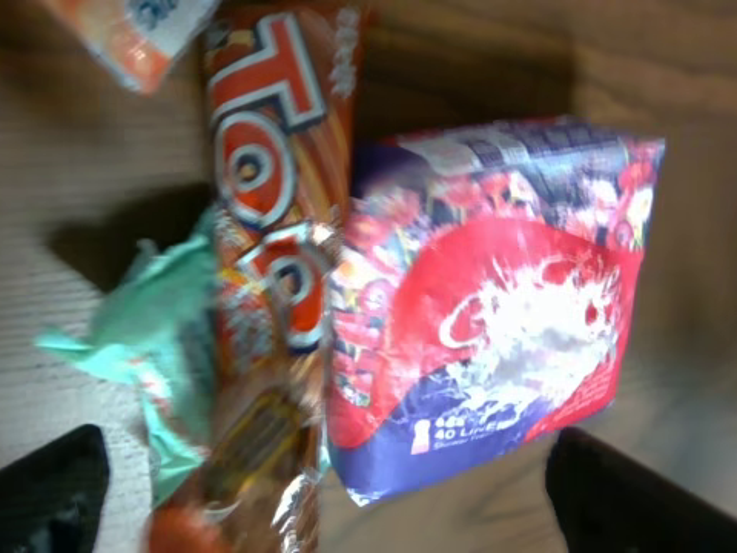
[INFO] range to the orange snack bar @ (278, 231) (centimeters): 12.6
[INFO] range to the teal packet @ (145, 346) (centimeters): 13.3
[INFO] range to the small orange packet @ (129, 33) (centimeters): 11.6
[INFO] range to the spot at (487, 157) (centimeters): 15.2
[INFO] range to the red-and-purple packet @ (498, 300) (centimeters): 16.1
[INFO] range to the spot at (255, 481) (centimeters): 12.0
